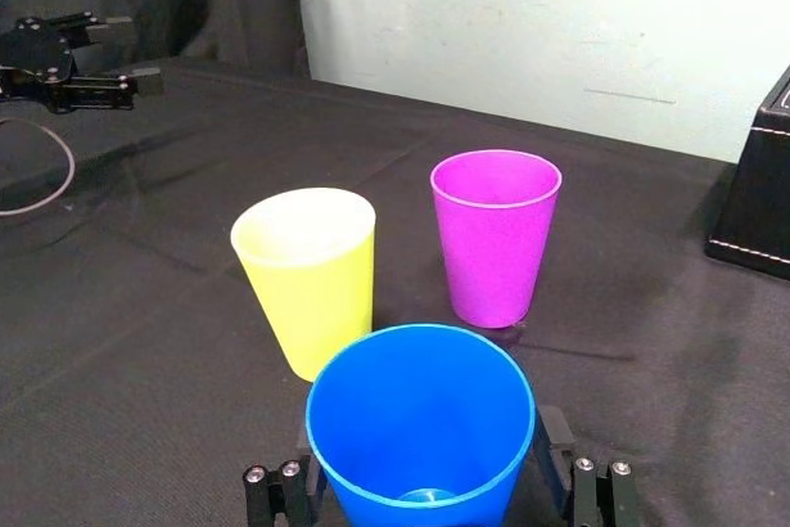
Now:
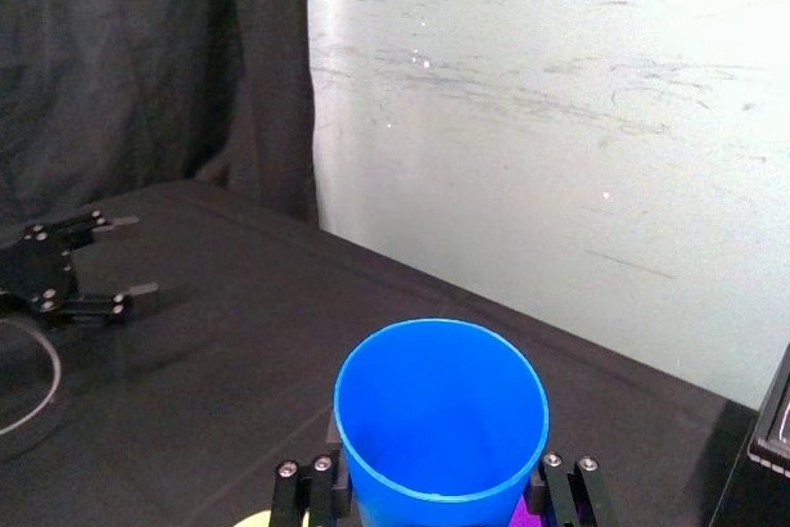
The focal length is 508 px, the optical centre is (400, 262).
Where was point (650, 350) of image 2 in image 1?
hidden
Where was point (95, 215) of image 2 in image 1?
[87, 14]
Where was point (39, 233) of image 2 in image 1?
[31, 24]
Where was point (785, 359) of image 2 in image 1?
[787, 68]
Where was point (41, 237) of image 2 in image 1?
[35, 27]
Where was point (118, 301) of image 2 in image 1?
[123, 80]
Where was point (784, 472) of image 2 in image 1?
[786, 133]
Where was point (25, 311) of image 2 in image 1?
[29, 92]
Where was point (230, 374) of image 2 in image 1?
[240, 180]
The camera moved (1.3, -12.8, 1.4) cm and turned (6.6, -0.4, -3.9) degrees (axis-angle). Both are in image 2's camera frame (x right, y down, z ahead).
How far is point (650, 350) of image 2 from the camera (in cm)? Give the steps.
Match in image 1: hidden, so can't triangulate
Estimated depth ≈ 72.1 cm
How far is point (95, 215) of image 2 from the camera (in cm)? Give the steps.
Match in image 1: (87, 14)
Lens distortion: small
With the camera's turn undone = (87, 14) rotated by (-6.6, 0.4, 3.9) degrees = (122, 65)
Shift in y = 65 − 215 = -150 px
Pixels from centre = 65 − 262 = -197 px
Depth = (focal length × move down − pixels from centre × move ahead) / shift = (508 × (-12.8) − (-197) × 1.4) / (-150) = (-6502.4 − (-275.8)) / (-150) = -6226.6 / (-150) = 41.5 cm
